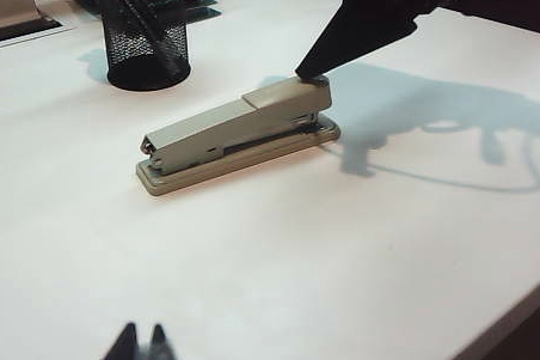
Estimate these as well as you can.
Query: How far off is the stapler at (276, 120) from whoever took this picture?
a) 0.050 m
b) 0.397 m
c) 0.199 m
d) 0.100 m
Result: b
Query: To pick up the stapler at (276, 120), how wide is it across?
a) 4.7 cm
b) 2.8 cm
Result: a
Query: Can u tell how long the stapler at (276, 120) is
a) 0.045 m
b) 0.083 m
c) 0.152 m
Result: c
